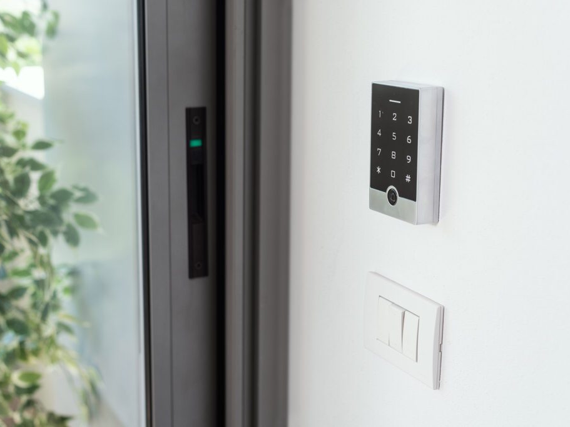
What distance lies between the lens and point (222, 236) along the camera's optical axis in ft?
3.30

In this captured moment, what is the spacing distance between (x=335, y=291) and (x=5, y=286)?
1.56 feet

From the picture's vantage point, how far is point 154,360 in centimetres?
100

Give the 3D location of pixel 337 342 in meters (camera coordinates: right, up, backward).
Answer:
(0.07, -0.17, -0.85)

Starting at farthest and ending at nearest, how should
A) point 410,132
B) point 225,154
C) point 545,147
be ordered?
point 225,154 > point 410,132 > point 545,147

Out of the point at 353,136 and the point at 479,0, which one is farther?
the point at 353,136

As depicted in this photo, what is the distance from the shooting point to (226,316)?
3.29 ft

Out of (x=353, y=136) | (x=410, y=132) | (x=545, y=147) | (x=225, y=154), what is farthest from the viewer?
(x=225, y=154)

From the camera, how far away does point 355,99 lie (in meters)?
0.77

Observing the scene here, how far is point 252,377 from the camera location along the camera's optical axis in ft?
3.31

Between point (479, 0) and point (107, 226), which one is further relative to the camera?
point (107, 226)

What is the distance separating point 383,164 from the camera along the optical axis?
0.70 meters

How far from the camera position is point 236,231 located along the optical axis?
96cm

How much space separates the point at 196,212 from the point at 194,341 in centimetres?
20

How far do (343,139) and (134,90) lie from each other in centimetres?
34

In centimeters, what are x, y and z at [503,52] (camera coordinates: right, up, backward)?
(19, 14, -56)

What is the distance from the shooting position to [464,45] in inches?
23.7

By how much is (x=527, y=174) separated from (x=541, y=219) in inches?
1.6

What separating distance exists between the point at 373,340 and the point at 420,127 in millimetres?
263

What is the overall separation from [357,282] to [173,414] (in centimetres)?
42

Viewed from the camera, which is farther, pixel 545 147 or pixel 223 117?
pixel 223 117

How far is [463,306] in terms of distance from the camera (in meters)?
0.63

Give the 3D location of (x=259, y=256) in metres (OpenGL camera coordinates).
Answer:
(-0.04, -0.06, -0.96)
